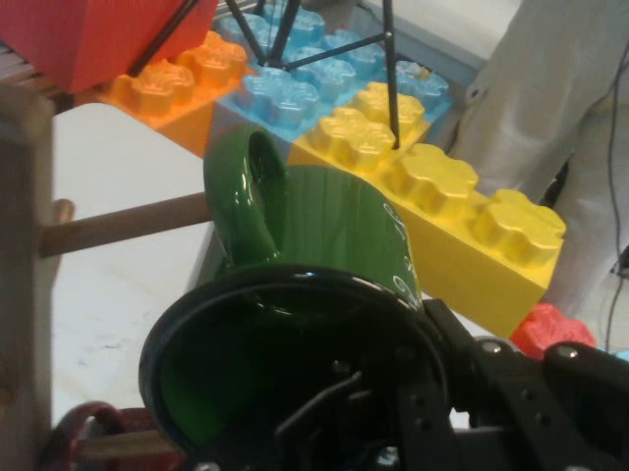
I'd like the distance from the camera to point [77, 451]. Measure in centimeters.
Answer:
Approximately 27.1 centimeters.
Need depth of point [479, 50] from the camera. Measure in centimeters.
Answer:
Approximately 126.6 centimeters.
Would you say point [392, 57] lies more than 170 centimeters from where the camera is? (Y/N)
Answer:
N
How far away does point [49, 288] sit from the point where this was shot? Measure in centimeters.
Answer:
Maybe 20.1 centimeters.
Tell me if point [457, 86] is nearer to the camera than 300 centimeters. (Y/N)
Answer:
Y
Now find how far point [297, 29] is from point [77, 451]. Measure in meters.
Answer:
About 1.045 meters apart.
